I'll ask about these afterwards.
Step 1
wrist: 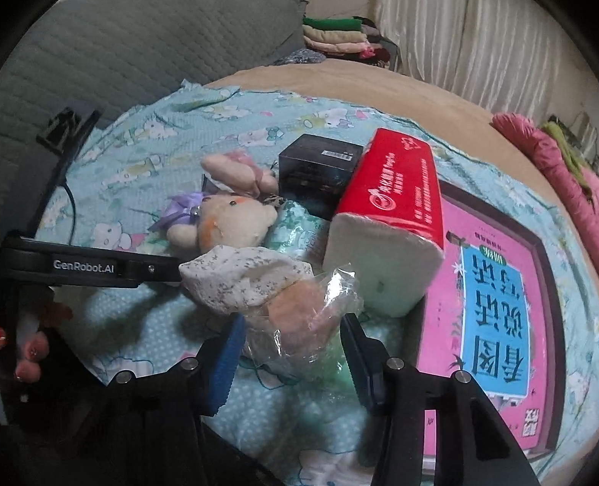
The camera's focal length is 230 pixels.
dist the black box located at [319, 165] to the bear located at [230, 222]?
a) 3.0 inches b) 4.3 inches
b
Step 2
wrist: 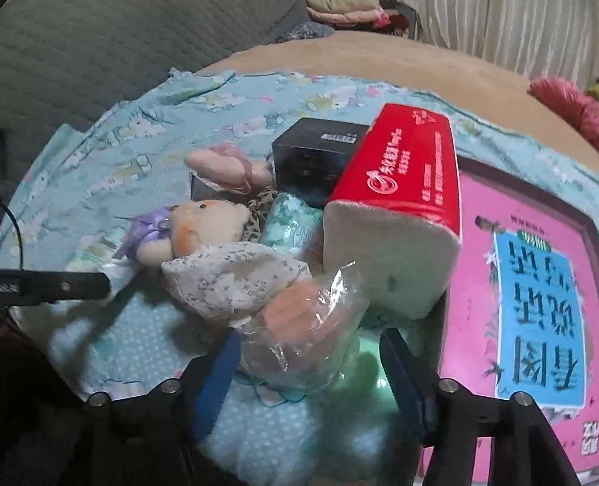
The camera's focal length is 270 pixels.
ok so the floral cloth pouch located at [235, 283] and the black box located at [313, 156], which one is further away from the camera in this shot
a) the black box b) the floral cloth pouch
a
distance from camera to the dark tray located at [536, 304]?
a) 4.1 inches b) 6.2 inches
b
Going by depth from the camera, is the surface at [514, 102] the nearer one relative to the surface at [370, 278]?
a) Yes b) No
b
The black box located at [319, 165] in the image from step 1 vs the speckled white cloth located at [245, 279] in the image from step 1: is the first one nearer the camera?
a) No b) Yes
a
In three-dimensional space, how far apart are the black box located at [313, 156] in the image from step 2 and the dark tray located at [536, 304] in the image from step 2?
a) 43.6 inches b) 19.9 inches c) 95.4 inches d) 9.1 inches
d
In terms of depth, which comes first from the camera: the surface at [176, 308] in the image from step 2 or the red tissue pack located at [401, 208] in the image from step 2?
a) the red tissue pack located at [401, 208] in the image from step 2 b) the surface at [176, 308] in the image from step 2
a
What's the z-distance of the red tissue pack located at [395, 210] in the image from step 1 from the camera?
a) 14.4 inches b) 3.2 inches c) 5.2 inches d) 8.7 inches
c
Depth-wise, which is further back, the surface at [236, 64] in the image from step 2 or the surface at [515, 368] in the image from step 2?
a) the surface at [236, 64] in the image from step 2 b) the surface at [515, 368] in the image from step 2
a
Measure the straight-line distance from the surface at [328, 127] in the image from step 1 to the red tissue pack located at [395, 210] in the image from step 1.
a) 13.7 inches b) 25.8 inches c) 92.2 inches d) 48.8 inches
a
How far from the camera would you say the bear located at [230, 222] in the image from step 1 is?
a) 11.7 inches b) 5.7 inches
b
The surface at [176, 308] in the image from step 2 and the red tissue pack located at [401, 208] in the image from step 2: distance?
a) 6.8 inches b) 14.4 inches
a
